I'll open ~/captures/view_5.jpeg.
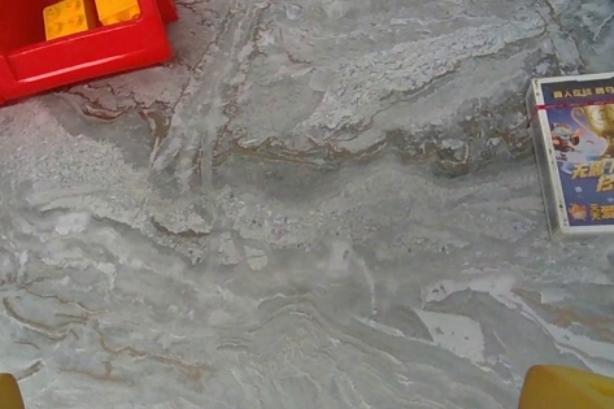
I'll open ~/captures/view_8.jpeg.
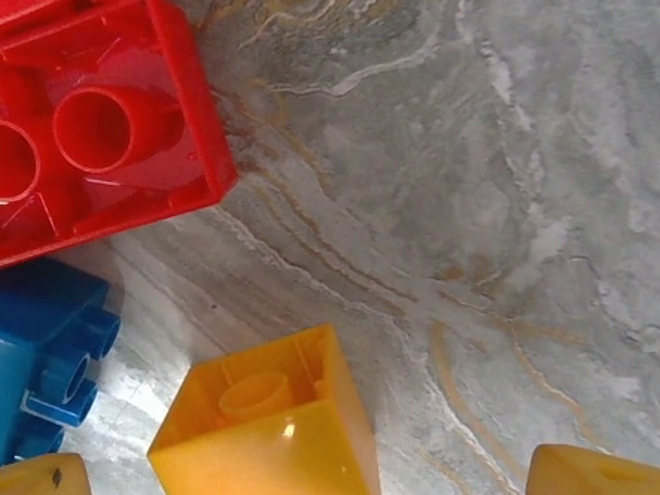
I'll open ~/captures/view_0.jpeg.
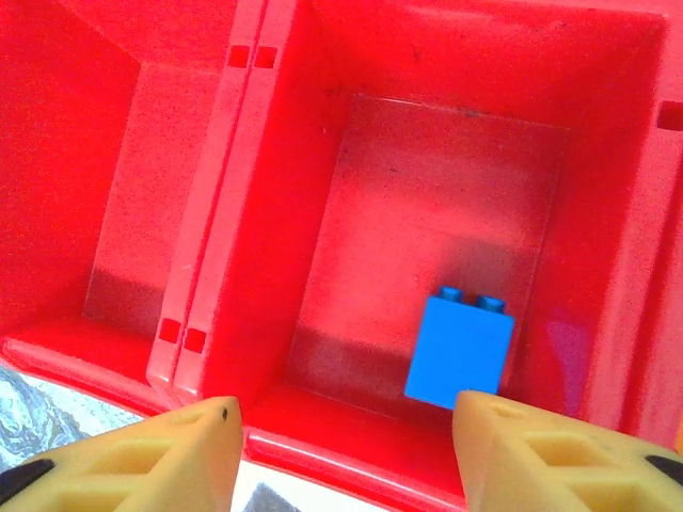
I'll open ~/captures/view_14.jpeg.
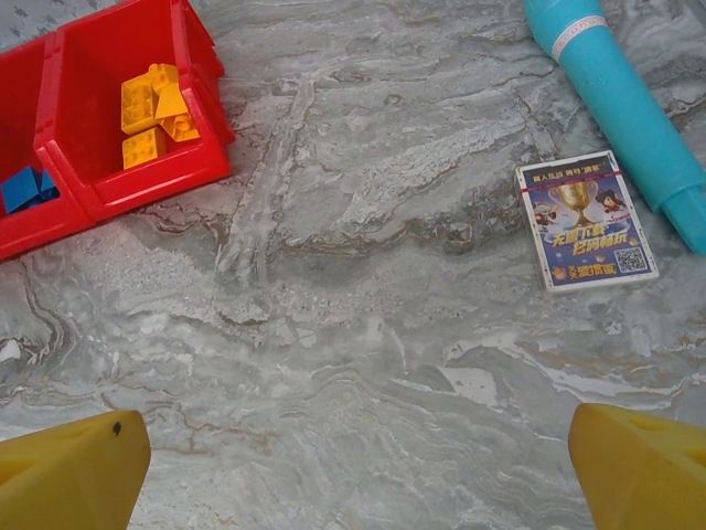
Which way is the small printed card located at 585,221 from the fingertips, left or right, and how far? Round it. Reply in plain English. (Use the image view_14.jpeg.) Roughly 0.14 m right.
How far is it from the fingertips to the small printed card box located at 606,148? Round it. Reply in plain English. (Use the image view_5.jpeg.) Close to 0.24 m.
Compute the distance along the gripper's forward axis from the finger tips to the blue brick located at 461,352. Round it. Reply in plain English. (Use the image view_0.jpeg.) About 0.05 m.
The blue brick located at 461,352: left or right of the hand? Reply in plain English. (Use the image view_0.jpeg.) Right, that's it.
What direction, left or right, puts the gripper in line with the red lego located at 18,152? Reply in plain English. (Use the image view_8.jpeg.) The answer is left.
